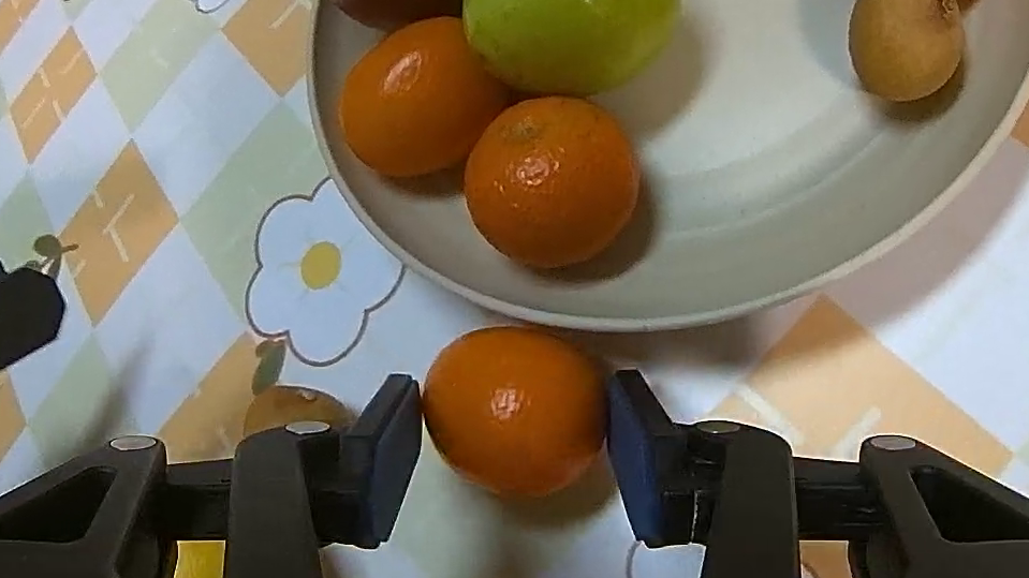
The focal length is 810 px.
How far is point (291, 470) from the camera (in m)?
0.088
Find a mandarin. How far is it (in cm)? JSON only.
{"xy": [516, 409], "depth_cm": 13.1}
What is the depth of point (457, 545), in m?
0.179
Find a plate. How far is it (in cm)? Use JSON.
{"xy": [820, 230], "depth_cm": 15.8}
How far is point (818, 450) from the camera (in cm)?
15.2
